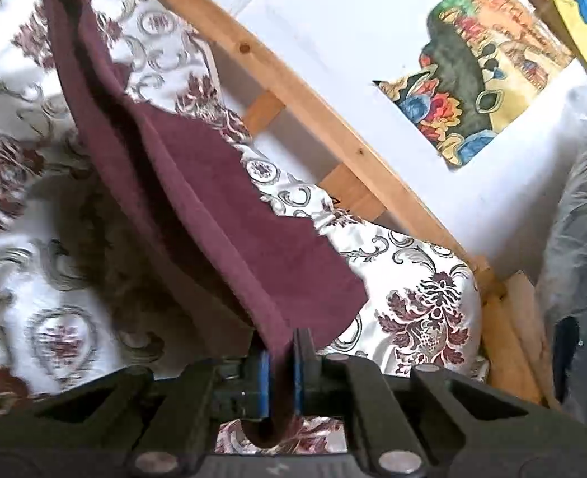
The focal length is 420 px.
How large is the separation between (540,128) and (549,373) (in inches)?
19.03

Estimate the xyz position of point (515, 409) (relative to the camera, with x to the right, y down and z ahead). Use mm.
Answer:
(45, 34, 70)

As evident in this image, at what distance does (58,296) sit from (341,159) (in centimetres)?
54.8

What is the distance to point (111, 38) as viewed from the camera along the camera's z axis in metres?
0.57

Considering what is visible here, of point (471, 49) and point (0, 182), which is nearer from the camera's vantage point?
point (0, 182)

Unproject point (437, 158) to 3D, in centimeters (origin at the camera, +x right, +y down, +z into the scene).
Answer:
(28.3, -15.7, 76.9)

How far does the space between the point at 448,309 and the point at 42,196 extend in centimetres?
54.0

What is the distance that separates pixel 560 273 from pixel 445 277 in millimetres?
183

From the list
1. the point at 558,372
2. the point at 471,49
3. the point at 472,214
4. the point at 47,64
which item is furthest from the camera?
the point at 472,214

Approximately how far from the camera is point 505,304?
69.7cm

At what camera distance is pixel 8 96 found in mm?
402

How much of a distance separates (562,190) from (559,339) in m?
0.46

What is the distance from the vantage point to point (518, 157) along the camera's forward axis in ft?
2.40

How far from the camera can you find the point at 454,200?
0.79 metres

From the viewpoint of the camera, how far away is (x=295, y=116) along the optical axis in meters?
0.73

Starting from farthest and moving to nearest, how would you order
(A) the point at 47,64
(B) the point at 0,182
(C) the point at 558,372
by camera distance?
1. (A) the point at 47,64
2. (C) the point at 558,372
3. (B) the point at 0,182

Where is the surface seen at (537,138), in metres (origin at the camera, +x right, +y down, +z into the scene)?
(0.487, -0.201, 0.709)

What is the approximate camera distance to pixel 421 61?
719mm

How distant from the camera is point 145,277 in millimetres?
390

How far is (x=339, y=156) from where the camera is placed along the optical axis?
73.4 centimetres

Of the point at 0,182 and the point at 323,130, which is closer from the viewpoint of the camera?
the point at 0,182

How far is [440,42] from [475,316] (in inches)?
19.89

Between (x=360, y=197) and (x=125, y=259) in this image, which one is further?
(x=360, y=197)
